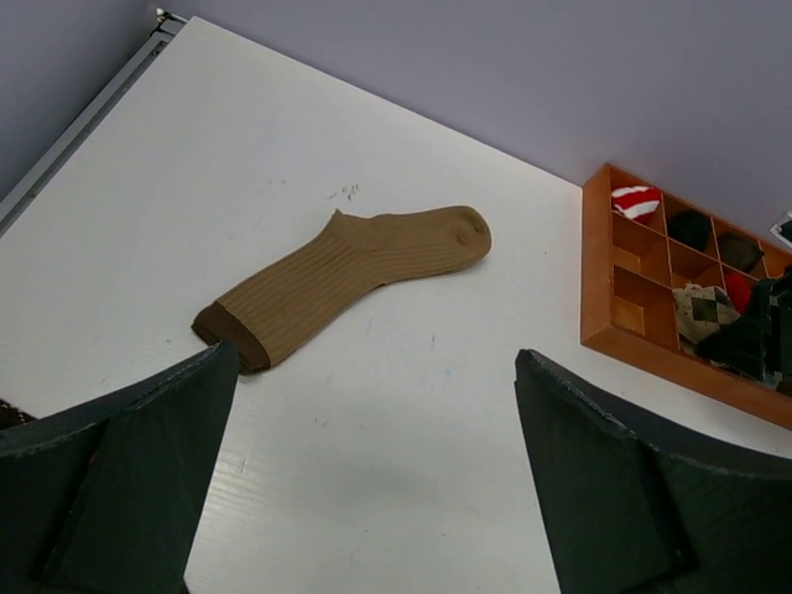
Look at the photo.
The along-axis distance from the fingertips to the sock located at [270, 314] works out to 17.2 cm.
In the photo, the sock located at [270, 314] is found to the left of the gripper.
